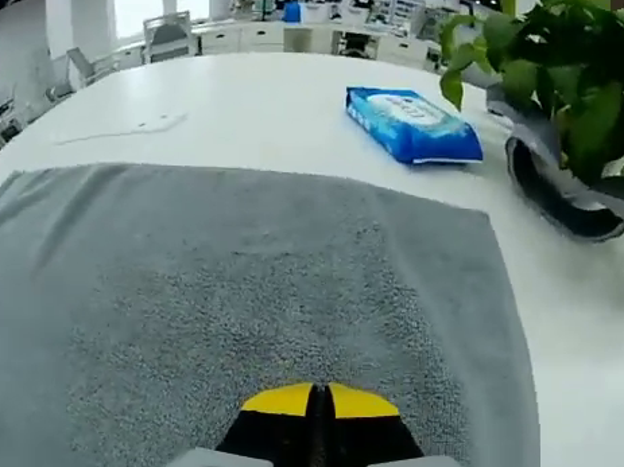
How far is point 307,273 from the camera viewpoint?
0.553 feet

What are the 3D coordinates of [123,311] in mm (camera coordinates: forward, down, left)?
(141, 45, 115)

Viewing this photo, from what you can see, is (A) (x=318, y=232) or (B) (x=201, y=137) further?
(B) (x=201, y=137)

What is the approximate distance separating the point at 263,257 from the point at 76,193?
23.9cm

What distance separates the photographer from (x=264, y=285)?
0.16m

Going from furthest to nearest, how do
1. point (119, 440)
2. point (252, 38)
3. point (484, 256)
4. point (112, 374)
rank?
1. point (252, 38)
2. point (484, 256)
3. point (112, 374)
4. point (119, 440)

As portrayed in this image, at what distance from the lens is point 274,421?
75mm

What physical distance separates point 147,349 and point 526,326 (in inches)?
9.19

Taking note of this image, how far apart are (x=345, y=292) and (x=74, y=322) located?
17.6 centimetres

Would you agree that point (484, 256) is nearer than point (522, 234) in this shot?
Yes

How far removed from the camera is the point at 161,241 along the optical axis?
0.18 meters

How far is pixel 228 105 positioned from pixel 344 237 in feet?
1.00

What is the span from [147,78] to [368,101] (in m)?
0.65

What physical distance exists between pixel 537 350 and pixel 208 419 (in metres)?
0.20

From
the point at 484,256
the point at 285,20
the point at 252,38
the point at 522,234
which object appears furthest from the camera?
the point at 285,20

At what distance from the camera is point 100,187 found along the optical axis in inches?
9.16

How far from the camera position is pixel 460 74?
274mm

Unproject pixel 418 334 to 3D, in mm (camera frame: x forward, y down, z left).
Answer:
(139, 54, -57)

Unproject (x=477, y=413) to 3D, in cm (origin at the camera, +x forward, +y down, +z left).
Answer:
(10.6, 9.1, -8.6)

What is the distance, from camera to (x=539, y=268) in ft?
0.59

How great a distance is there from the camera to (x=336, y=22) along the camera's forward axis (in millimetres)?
2382

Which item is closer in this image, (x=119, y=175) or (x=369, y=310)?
(x=369, y=310)

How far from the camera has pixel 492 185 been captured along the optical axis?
263 mm
